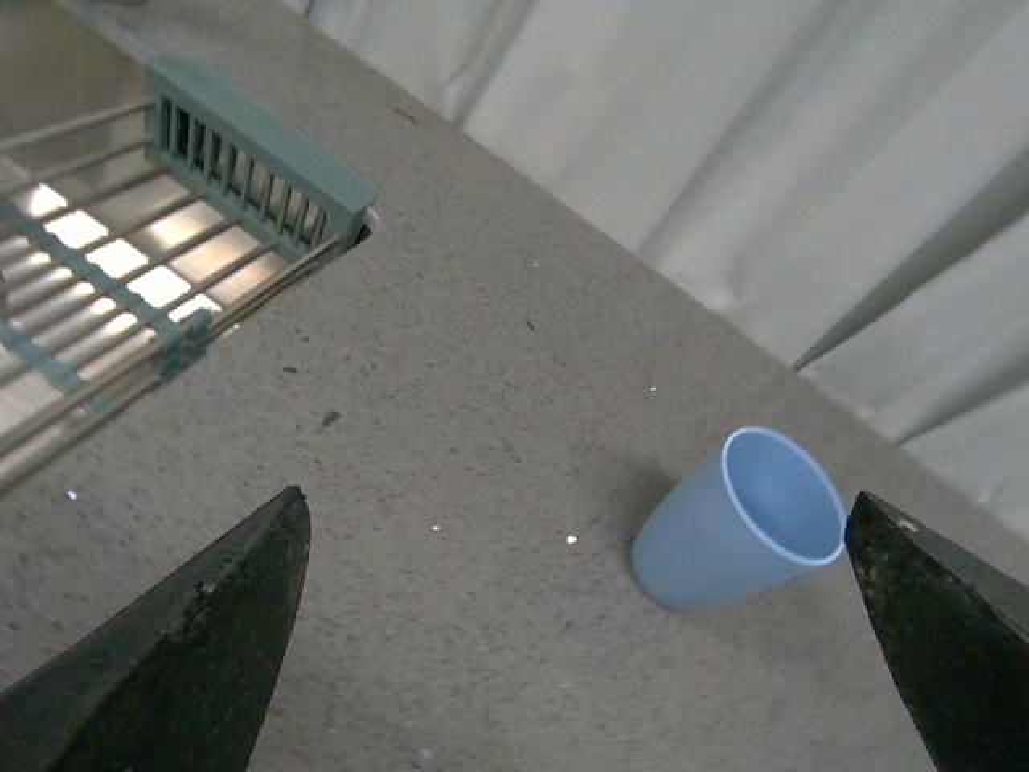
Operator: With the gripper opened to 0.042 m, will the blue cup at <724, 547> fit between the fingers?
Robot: no
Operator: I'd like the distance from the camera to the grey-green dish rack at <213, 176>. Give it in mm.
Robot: Estimated at 489 mm.
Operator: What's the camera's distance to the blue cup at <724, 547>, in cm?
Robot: Close to 31.9 cm.
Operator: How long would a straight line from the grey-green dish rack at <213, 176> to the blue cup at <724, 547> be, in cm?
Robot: It's about 44.9 cm.
